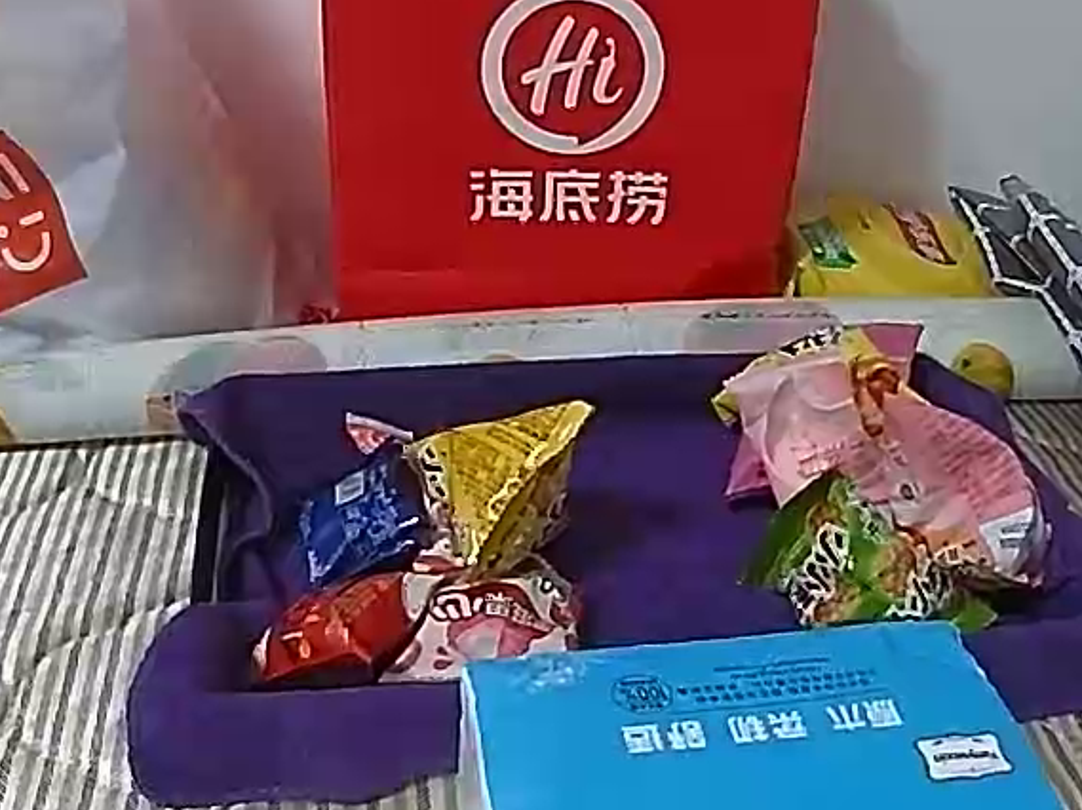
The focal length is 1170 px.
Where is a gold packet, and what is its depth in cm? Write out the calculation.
Position in the image: (501, 482)
Edge pixels: (497, 418), (530, 561)
Apparent span = √((530 − 497)² + (561 − 418)²) = 147 px
Real span ≈ 5.1 cm
Distance = focal length × real span / apparent span = 1170 × 5.1 / 147 = 40.6 cm
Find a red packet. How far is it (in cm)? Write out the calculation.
Position in the image: (329, 634)
Edge pixels: (254, 653), (410, 619)
Apparent span = √((410 − 254)² + (653 − 619)²) = 160 px
Real span ≈ 5.4 cm
Distance = focal length × real span / apparent span = 1170 × 5.4 / 160 = 39.5 cm
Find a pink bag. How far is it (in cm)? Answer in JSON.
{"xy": [887, 443], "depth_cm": 41.9}
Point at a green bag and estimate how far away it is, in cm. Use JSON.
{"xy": [839, 567], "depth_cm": 39.5}
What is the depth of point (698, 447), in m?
0.516
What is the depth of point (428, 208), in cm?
54.3
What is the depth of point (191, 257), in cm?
51.4
